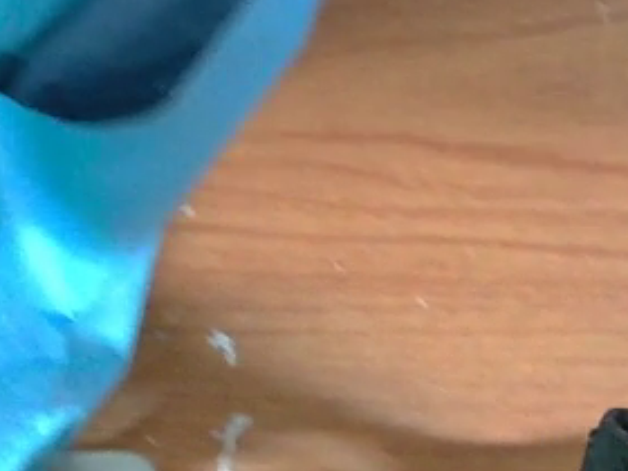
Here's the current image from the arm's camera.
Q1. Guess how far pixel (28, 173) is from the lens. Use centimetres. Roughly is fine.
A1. 13

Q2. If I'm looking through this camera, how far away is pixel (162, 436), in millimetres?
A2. 191

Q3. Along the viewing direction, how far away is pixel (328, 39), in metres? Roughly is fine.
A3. 0.18

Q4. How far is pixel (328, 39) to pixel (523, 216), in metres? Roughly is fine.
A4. 0.05

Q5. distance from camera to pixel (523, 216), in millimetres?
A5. 191

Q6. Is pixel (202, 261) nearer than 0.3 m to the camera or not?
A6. yes

